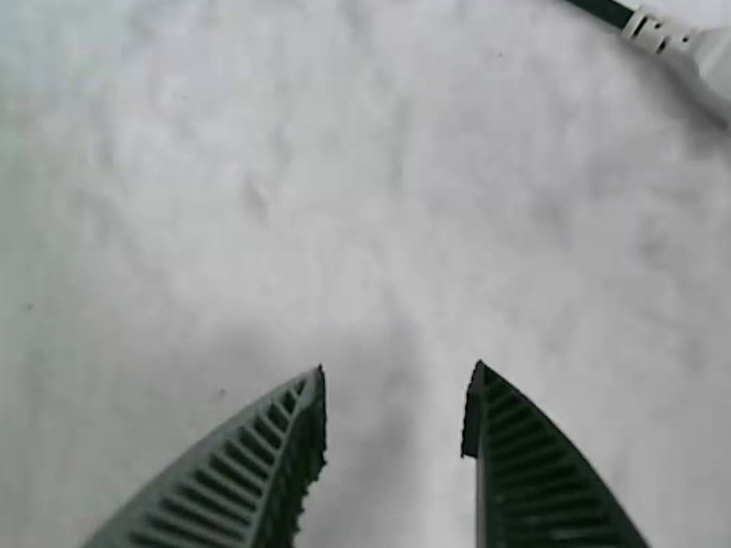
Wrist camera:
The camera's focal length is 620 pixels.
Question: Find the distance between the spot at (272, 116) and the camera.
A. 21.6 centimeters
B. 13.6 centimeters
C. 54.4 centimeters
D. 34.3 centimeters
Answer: B. 13.6 centimeters

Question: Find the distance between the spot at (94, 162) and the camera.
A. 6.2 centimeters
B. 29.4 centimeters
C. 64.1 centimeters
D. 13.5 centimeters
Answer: D. 13.5 centimeters

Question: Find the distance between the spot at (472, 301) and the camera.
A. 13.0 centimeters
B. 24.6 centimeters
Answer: A. 13.0 centimeters

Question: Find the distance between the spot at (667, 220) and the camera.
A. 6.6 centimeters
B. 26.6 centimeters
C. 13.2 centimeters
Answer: C. 13.2 centimeters

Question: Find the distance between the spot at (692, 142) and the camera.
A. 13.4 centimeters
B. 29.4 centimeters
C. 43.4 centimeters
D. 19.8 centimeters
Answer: A. 13.4 centimeters

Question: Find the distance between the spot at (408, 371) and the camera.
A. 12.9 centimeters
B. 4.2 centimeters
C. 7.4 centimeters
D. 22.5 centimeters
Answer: A. 12.9 centimeters

